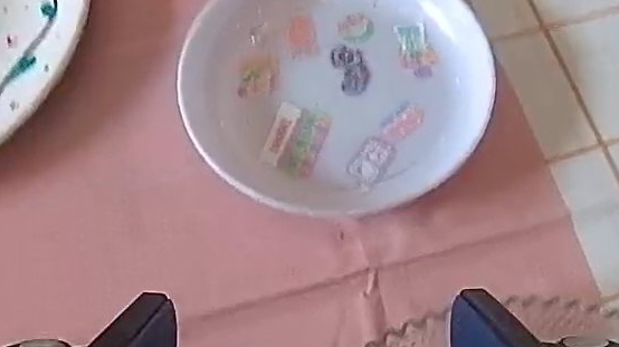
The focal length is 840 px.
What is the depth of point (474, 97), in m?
0.254
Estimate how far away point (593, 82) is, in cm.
26.6
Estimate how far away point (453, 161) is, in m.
0.242
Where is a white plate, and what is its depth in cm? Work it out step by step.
Pixel: (336, 78)
Opposite edges: (178, 83), (495, 83)
Span in the image = 495 − 178 = 317 px
Real span ≈ 9.8 cm
Distance from the camera = focal length × real span ÷ span in the image = 840 × 9.8 ÷ 317 = 26.0 cm
